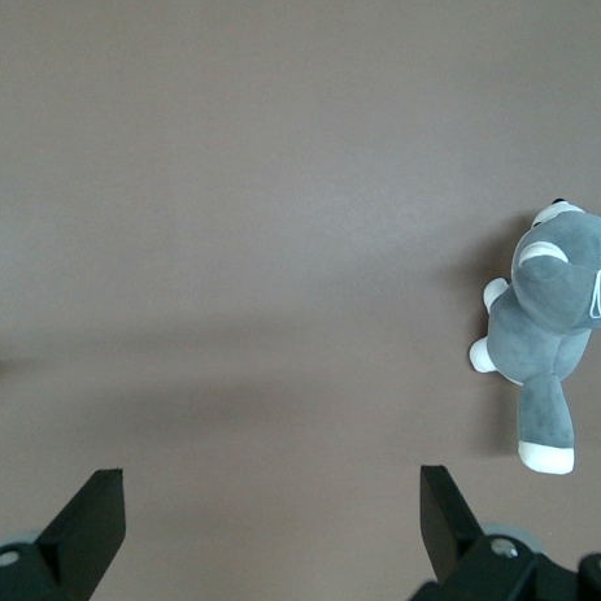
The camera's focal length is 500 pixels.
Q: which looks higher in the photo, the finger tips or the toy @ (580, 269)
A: the toy @ (580, 269)
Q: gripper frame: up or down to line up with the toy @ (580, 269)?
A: up
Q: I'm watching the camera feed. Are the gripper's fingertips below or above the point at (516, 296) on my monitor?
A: below
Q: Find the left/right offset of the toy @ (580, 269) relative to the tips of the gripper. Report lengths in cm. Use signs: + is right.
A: 26.1
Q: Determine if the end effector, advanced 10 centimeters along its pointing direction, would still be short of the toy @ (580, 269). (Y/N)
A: Y
